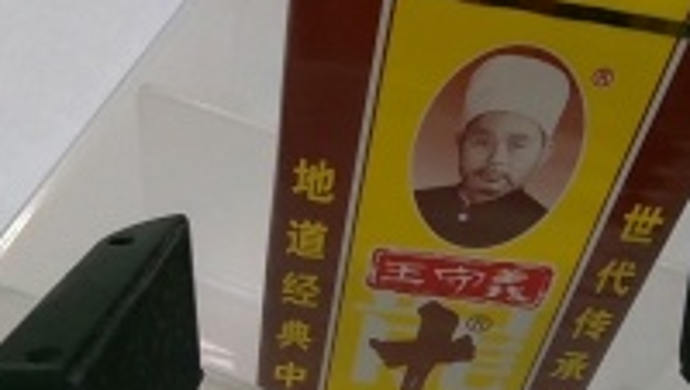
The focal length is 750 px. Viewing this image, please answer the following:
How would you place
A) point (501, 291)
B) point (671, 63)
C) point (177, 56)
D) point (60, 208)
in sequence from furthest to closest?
point (177, 56), point (60, 208), point (501, 291), point (671, 63)

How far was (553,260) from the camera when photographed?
0.368ft

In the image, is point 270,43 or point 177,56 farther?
point 270,43

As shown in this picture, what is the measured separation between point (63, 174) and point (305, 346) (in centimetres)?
5.8

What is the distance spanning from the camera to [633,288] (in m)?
0.115

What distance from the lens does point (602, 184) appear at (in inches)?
4.06

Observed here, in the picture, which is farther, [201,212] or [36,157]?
[36,157]

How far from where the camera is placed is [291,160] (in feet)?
0.338

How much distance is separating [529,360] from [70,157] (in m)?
0.094

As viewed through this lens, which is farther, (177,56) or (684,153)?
(177,56)

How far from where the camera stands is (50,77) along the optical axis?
0.240 metres

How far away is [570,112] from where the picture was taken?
0.096 metres

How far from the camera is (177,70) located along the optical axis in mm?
175

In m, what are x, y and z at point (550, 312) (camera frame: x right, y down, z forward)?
(0.033, 0.019, 0.119)

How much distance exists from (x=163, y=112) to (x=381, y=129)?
0.237 feet

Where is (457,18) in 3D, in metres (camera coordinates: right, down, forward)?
(0.013, -0.021, 0.089)

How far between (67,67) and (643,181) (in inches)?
7.73

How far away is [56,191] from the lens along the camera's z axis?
14.4cm

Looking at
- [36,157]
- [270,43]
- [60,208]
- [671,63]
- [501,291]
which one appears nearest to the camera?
[671,63]

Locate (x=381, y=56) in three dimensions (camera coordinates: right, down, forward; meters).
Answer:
(0.005, -0.017, 0.093)

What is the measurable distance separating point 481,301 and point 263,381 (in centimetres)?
4.2

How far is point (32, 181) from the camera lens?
0.216 meters

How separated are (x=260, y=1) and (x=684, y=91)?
122 mm
